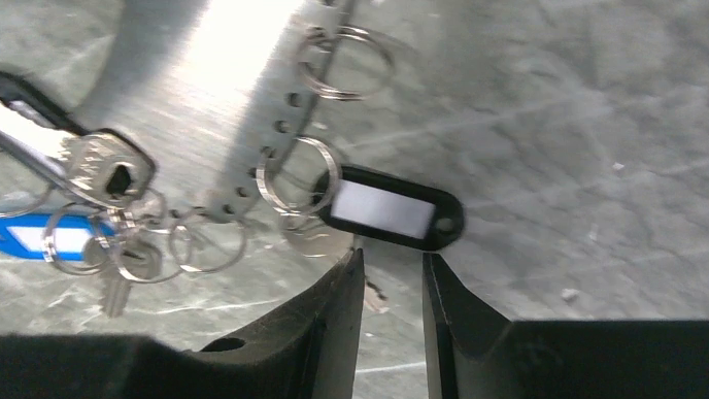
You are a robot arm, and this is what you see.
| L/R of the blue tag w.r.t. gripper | left |
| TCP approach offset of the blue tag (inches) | 0.4 |
